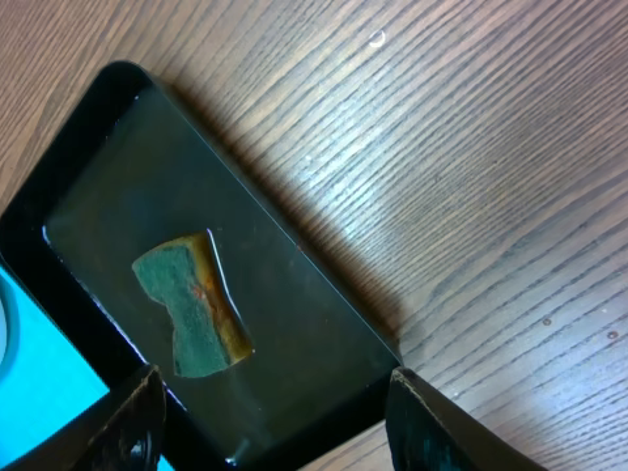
How far into the scene is point (93, 234), counting from the camera?
317 mm
Relative to the camera, is point (582, 160) farther off than point (147, 377)? Return a boolean.
true
From where this photo was taken, how far away is point (38, 152)?
322 mm
